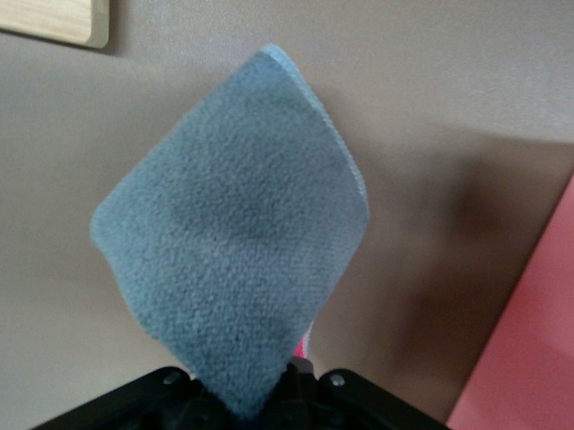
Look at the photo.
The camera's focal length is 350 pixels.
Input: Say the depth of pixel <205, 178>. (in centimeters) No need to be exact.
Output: about 12cm
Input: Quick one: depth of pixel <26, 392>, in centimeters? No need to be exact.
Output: about 25cm
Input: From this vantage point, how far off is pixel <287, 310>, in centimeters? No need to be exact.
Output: about 11cm
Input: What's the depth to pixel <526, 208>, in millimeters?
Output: about 192mm
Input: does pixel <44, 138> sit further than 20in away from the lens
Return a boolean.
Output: false
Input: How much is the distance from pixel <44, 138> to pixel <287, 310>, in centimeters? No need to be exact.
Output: about 17cm
